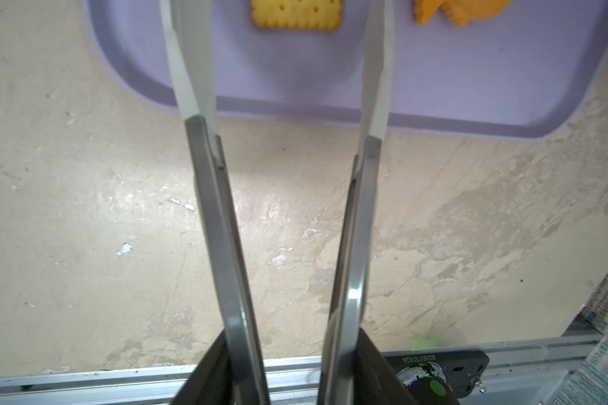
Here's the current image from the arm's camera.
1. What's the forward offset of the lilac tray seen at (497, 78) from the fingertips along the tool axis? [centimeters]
The lilac tray seen at (497, 78) is 13.0cm ahead.
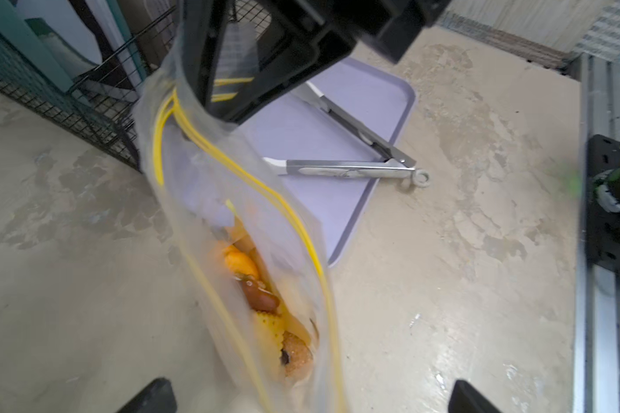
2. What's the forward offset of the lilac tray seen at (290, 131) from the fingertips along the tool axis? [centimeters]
The lilac tray seen at (290, 131) is 30.9cm ahead.
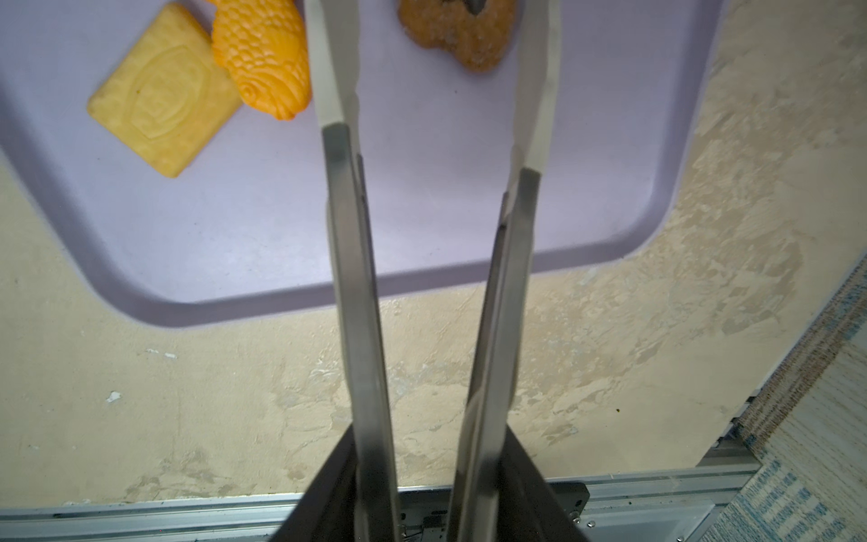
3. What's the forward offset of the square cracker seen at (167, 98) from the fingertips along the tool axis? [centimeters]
The square cracker seen at (167, 98) is 8.1cm ahead.
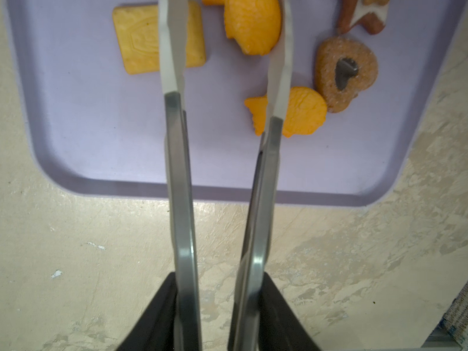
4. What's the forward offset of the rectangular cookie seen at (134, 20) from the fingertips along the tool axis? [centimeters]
The rectangular cookie seen at (134, 20) is 9.5cm ahead.
